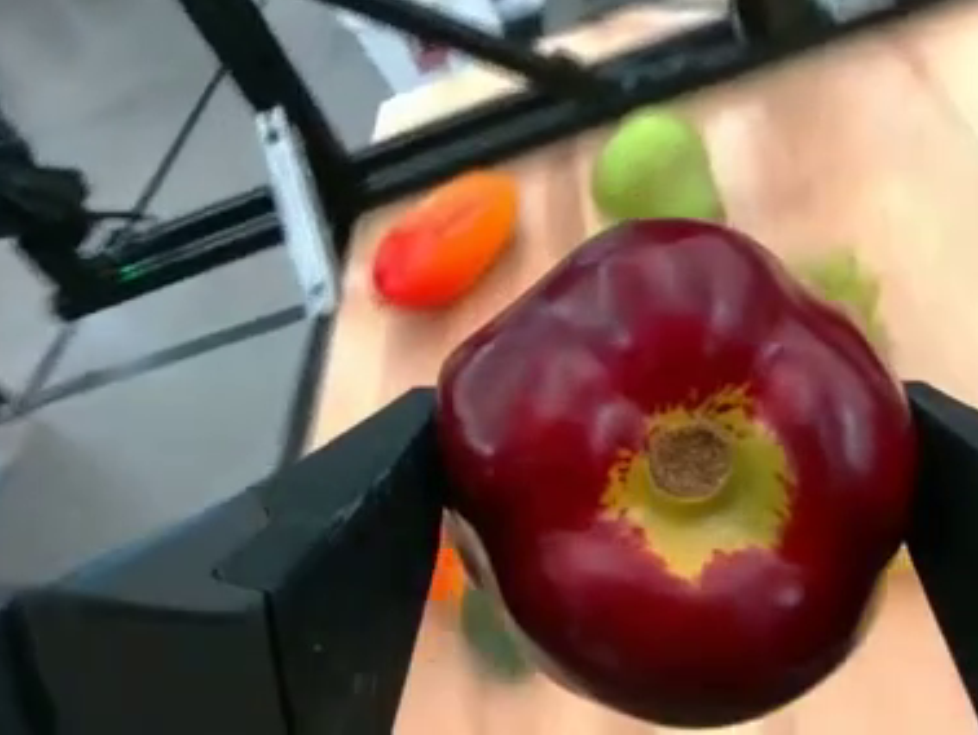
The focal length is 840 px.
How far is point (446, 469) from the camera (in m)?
0.09
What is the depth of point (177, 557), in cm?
6.2
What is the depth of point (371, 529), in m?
0.08
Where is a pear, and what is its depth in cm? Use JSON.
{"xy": [655, 177], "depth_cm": 47.4}
